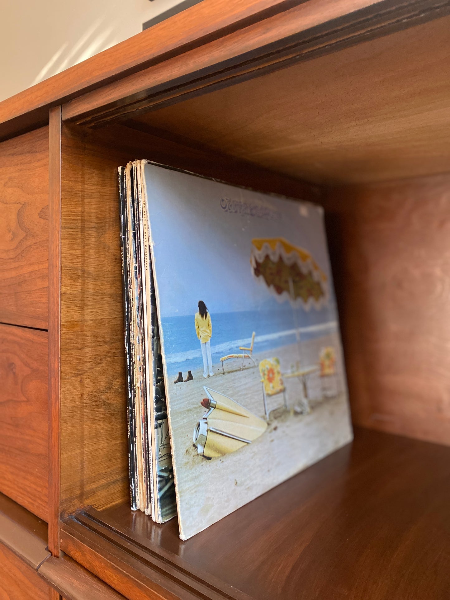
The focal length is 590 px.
The z-distance from the camera to the neil young on the beach album cover is 59.1 centimetres.
The overall length of the neil young on the beach album cover works out to 31.0 centimetres.
